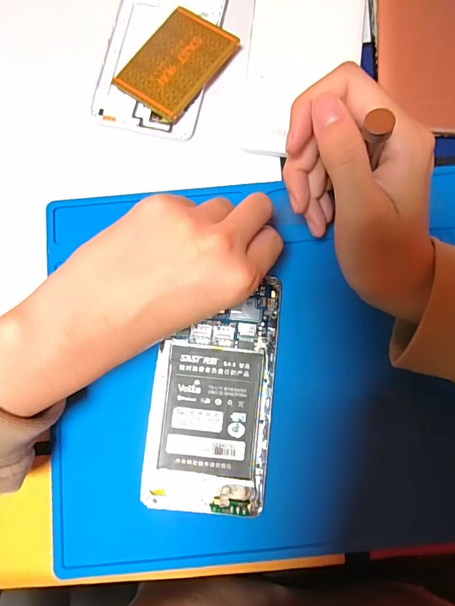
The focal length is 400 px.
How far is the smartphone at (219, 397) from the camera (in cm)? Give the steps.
Opposite edges: (267, 277), (246, 517)
Physical size across the view ≈ 14.4 cm
Size in pixels = √((267 - 246)² + (517 - 277)²) = 241 px
Depth = focal length · physical size / size in pixels = 400 · 14.4 / 241 = 23.9 cm
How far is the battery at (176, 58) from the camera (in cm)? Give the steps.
Opposite edges: (211, 23), (141, 104)
Physical size across the view ≈ 7.2 cm
Size in pixels = √((211 - 141)² + (104 - 23)²) = 107 px
Depth = focal length · physical size / size in pixels = 400 · 7.2 / 107 = 26.9 cm
